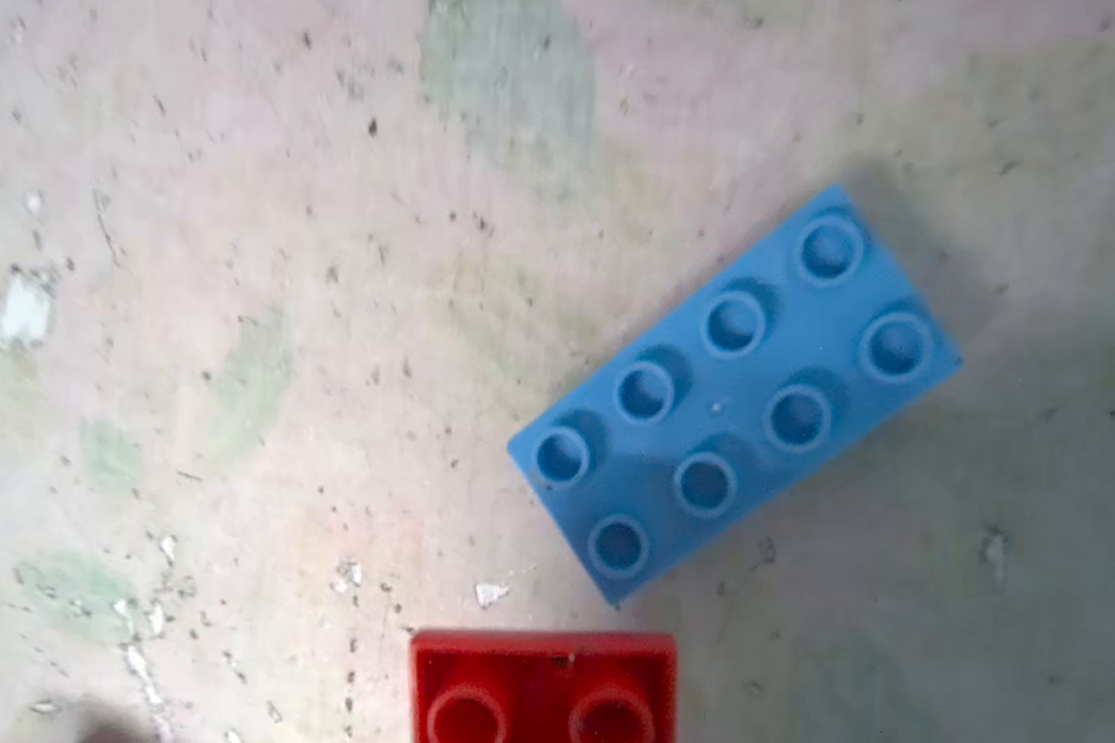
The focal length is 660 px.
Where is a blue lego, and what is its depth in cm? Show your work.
Pixel: (738, 397)
Endpoints: (555, 519), (904, 272)
Size in pixels = sqrt((904 - 555)^2 + (519 - 272)^2) = 428 px
Actual size: about 6.3 cm
Distance from the camera = focal length * actual size / size in pixels = 660 * 6.3 / 428 = 9.7 cm
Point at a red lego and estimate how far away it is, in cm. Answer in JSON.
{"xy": [542, 741], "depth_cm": 7.5}
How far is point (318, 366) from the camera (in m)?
0.14
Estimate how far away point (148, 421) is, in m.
0.15
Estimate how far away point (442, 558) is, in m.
0.14
